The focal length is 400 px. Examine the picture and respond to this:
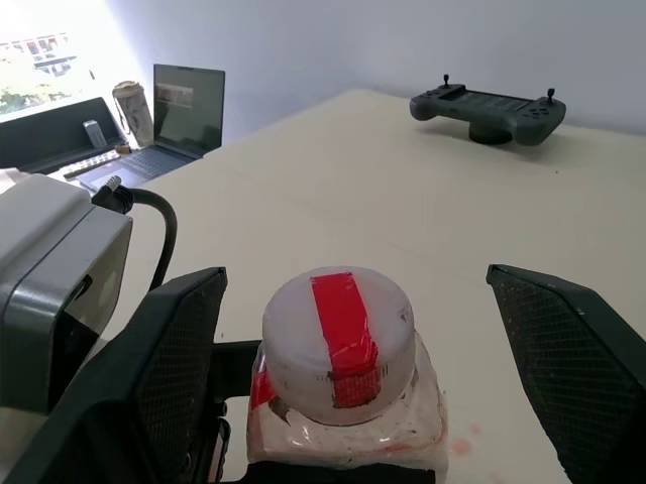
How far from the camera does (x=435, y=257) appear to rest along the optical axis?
38.6 cm

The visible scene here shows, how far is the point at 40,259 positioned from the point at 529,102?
2.026 feet

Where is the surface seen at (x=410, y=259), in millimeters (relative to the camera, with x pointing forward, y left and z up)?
(389, -90, -17)

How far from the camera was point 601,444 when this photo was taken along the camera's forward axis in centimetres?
6.4

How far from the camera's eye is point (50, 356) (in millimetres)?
90

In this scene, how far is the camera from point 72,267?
9.5cm

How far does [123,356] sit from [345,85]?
88.2cm

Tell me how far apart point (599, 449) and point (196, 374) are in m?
0.07

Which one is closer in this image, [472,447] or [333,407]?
[333,407]

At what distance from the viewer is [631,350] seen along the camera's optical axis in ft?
0.20

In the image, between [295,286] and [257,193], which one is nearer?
[295,286]

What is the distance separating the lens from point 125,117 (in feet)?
3.74

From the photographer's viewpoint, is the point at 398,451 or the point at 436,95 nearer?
the point at 398,451

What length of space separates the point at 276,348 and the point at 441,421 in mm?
47

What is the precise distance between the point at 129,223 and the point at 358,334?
7.6cm

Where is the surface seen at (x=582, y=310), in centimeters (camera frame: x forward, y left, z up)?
(7.1, -4.8, -1.2)

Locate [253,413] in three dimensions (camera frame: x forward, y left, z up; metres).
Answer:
(0.101, 0.017, -0.044)

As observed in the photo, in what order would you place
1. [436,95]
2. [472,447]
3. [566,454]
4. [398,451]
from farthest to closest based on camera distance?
[436,95] > [472,447] > [398,451] > [566,454]

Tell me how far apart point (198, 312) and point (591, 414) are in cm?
7.4

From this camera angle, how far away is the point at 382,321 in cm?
8.9

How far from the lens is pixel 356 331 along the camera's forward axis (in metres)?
0.09

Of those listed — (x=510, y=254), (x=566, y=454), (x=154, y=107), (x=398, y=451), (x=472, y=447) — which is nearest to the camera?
(x=566, y=454)

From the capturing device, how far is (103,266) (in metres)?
0.11
